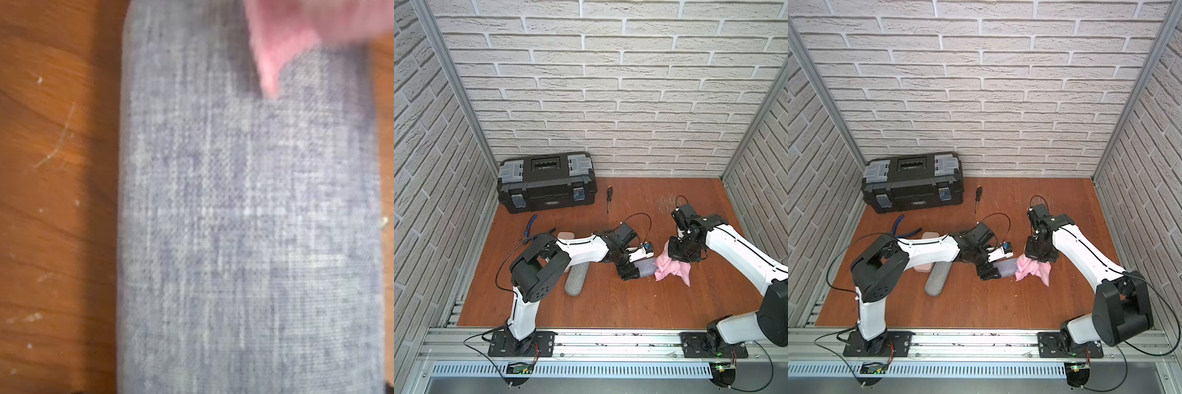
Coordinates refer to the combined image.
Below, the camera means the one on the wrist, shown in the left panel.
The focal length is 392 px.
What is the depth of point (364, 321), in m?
0.082
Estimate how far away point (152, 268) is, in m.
0.082
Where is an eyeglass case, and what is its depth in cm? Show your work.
Pixel: (248, 244)
Opposite edges: (118, 216), (378, 216)
Apparent size = 378 − 118 = 260 px
True size ≈ 5.7 cm
Depth = focal length × true size / apparent size = 392 × 5.7 / 260 = 8.6 cm
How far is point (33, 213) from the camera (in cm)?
10.9
